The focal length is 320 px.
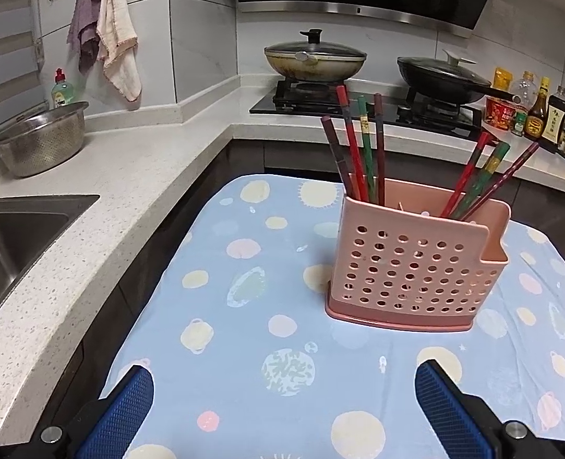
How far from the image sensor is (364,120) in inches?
11.45

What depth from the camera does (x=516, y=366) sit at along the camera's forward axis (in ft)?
0.897

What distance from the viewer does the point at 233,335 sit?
31.4 cm

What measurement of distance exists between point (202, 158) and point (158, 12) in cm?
42.5

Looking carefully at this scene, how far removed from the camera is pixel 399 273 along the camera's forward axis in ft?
0.958

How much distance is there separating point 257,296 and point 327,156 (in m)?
0.513

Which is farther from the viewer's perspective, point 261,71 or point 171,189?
point 261,71

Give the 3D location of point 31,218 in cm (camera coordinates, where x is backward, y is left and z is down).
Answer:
(-45.1, 45.4, -3.6)

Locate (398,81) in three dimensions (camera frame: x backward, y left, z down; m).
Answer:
(-1.150, -0.465, -0.614)

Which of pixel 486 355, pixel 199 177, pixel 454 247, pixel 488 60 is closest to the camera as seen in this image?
pixel 454 247

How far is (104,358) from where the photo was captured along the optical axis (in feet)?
1.028

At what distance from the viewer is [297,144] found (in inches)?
30.47

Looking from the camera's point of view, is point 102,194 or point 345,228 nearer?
point 345,228

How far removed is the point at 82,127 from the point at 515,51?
158.0 cm

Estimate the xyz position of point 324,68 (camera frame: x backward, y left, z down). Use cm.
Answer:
(-83.9, -11.8, -46.7)

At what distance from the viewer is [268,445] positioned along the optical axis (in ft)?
0.729

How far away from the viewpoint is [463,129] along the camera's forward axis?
0.852 meters

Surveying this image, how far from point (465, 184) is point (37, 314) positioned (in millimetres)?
459

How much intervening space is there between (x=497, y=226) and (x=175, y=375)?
1.219 feet

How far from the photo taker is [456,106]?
89.9 centimetres

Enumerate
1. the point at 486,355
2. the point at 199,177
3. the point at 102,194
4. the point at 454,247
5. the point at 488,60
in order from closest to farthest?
1. the point at 454,247
2. the point at 486,355
3. the point at 102,194
4. the point at 199,177
5. the point at 488,60

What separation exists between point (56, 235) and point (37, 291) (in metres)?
0.117

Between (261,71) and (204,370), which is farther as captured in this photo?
(261,71)
